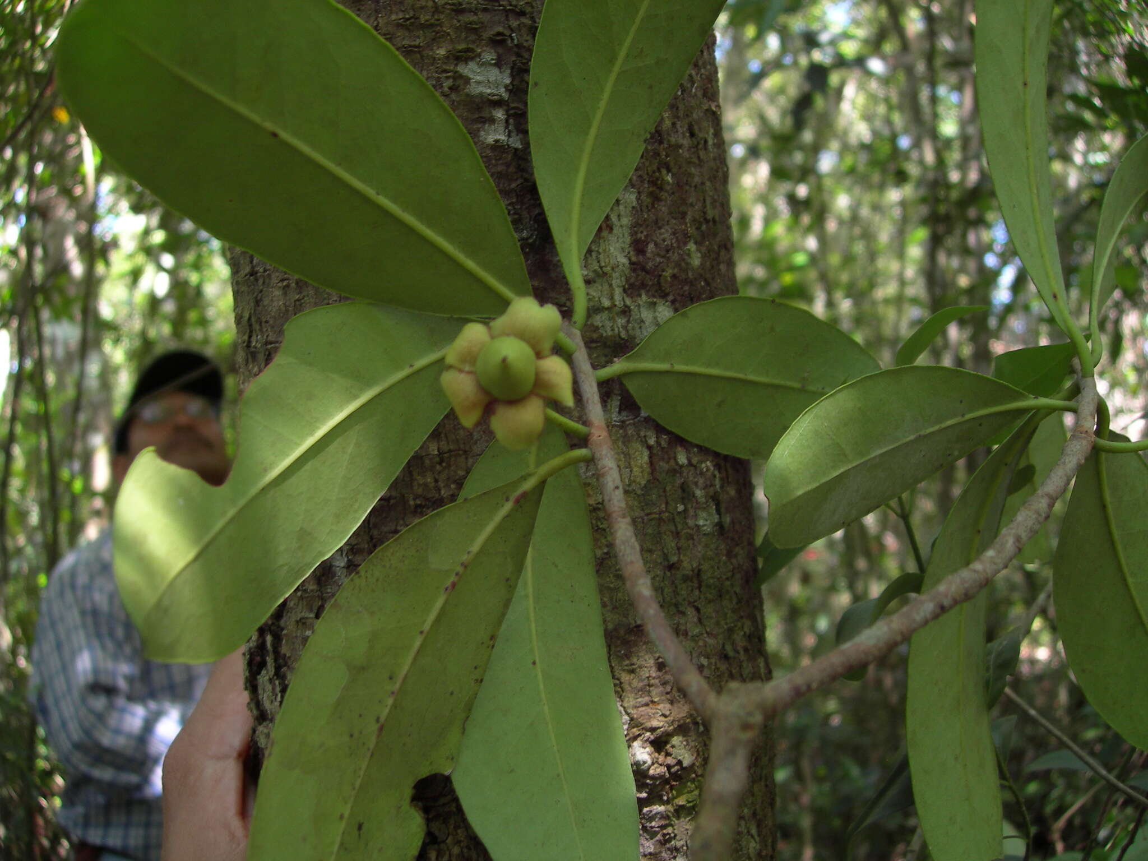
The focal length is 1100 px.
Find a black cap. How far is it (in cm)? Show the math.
Pixel: (171, 380)
Edges: (116, 422), (211, 361)
Span in pixels = sqrt((211 - 116)^2 + (422 - 361)^2) = 113 px
Actual span ≈ 19.1 cm
Depth = focal length * actual span / span in pixels = 1100 * 19.1 / 113 = 185.9 cm
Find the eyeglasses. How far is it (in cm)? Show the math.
Pixel: (175, 409)
Edges: (135, 413), (213, 407)
Span in pixels = sqrt((213 - 135)^2 + (413 - 407)^2) = 78 px
Actual span ≈ 12.9 cm
Depth = focal length * actual span / span in pixels = 1100 * 12.9 / 78 = 181.9 cm
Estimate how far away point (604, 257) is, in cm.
67.2
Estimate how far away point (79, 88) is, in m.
0.538
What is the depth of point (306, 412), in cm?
58.4
